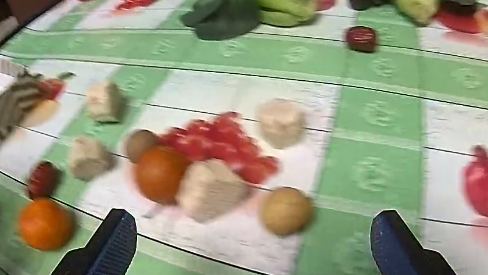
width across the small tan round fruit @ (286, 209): 2 cm
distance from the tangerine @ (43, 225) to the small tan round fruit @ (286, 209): 13 cm
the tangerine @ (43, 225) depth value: 16 cm
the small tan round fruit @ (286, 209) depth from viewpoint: 16 cm
